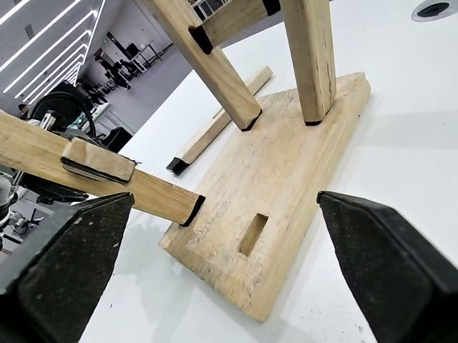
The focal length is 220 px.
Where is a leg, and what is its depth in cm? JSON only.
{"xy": [308, 17], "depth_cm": 14.7}
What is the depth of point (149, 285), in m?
0.244
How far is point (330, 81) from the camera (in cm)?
18.6
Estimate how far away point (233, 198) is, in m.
0.207
